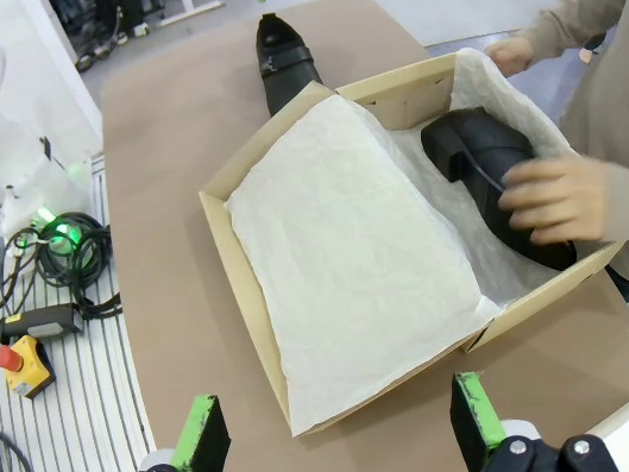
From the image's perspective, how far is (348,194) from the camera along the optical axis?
0.458 metres

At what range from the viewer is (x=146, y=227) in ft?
1.927

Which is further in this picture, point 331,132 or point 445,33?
point 445,33

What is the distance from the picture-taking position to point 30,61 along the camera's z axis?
126.6cm

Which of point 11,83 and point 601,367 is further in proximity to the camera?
point 11,83

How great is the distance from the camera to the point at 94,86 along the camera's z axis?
2.411 m

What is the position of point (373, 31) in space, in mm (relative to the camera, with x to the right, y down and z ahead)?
(111, -400, 769)

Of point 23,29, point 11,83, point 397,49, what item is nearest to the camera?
point 397,49

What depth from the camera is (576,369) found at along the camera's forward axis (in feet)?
1.351

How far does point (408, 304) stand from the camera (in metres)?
0.388

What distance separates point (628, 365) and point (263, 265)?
0.469 meters

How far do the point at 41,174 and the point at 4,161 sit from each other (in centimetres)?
8.2

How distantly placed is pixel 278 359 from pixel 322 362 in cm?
5.4

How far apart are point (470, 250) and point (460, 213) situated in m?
0.055

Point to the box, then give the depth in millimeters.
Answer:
(247, 312), 465 millimeters

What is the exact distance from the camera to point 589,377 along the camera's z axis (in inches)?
15.92

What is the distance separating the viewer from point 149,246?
570 millimetres

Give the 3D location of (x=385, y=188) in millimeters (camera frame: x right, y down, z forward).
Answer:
(72, -49, 432)
